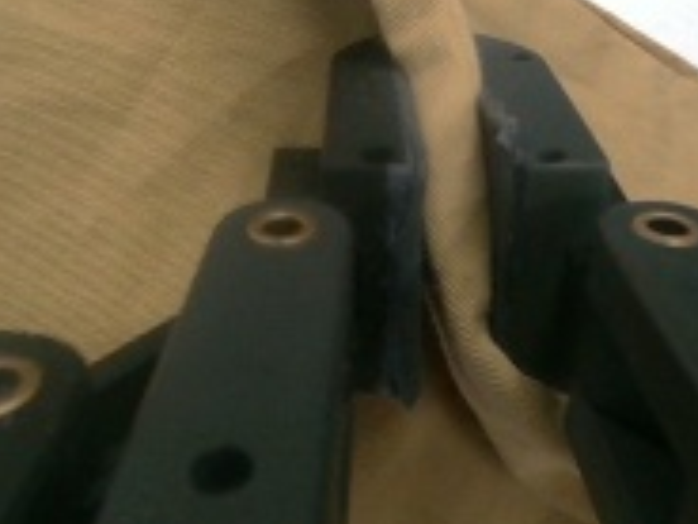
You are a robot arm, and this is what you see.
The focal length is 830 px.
pixel [567, 347] depth (centimeters) ... 9.3
pixel [142, 355] camera distance (centimeters) ... 7.9
depth at pixel [55, 351] (centimeters) ... 6.9
pixel [468, 153] depth estimate (centimeters) ... 10.4
